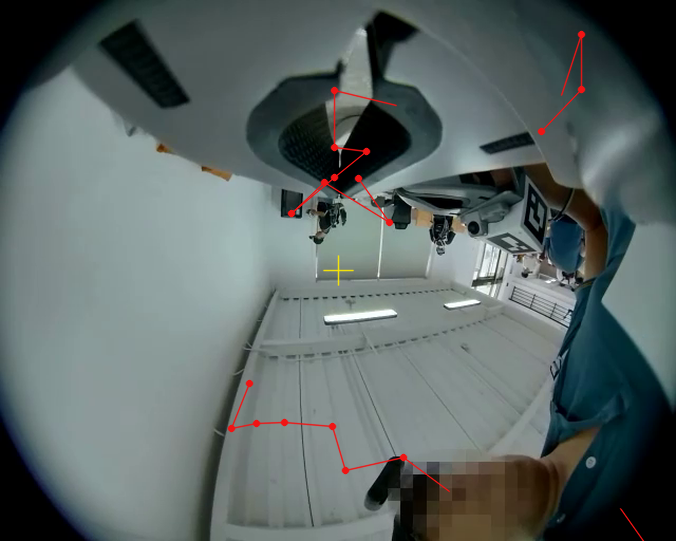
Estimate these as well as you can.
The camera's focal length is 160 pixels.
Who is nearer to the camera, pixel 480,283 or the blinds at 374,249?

the blinds at 374,249

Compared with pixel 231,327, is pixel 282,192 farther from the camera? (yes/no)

yes

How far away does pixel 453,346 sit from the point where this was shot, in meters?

approx. 2.08 m

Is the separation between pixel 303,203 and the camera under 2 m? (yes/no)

no

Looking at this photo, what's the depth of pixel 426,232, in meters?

approx. 4.29 m

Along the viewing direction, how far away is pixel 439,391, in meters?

approx. 1.36 m

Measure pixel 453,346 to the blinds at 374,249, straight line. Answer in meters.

approx. 2.83 m

